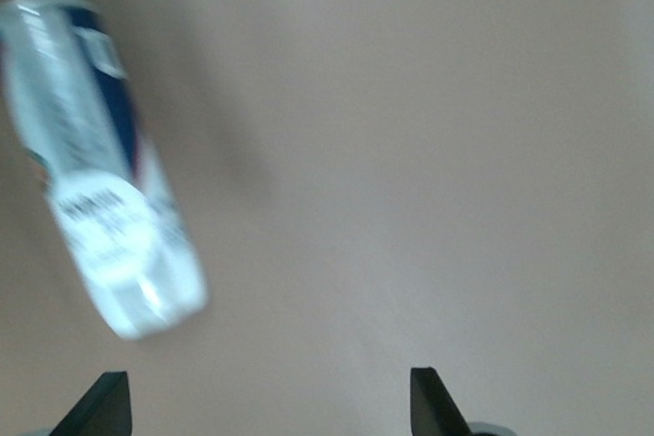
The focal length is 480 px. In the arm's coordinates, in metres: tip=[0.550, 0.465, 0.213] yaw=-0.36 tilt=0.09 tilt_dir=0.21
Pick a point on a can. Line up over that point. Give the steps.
Can: at (59, 72)
Going straight down, the gripper lands at: (265, 262)
Error right in the image ≈ -0.117 m
Error up in the image ≈ 0.128 m
Image right, in the arm's axes = (cos(yaw), sin(yaw)) = (cos(-0.36), sin(-0.36)) = (0.936, -0.352)
Image up, in the arm's axes = (-sin(yaw), cos(yaw)) = (0.352, 0.936)
Move = error right * image right + error up * image up = -0.117 * (0.936, -0.352) + 0.128 * (0.352, 0.936) = (-0.064, 0.161) m
Target = tip + move = (0.550, 0.465) + (-0.064, 0.161) = (0.486, 0.626) m
Distance to move = sqrt((-0.064)^2 + 0.161^2) = 0.173 m
Already lined up (within 0.02 m)? 0.173 >= 0.02, so no
